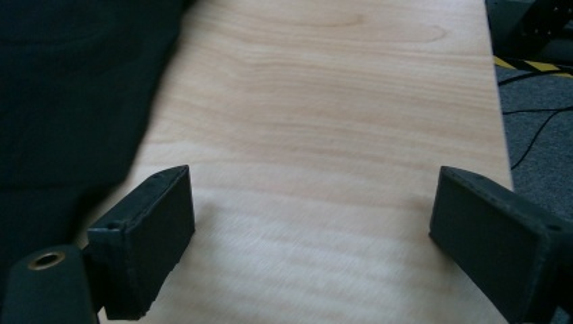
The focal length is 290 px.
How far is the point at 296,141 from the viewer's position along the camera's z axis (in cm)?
12.2

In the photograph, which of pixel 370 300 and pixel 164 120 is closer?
pixel 370 300

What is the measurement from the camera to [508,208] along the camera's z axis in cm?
6.4

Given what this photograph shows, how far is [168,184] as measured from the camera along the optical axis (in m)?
0.077

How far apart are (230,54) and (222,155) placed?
0.187ft

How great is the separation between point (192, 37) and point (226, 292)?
4.87 inches

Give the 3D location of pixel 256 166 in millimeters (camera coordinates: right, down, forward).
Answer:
(-12, 2, 116)

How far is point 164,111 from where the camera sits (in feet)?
0.423

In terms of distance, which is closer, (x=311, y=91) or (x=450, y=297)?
(x=450, y=297)

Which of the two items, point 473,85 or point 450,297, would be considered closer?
point 450,297

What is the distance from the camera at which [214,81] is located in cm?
13.6

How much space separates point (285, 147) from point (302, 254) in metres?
0.043

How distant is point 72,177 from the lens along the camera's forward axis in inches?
4.49

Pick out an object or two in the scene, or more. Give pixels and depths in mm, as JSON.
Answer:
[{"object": "trousers", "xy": [75, 87], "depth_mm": 134}]

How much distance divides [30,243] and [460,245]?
0.131m

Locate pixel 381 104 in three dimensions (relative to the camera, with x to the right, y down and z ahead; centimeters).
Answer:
(4.3, -2.6, 13.0)

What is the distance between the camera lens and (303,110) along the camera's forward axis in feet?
0.423

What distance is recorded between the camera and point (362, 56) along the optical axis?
0.144 m
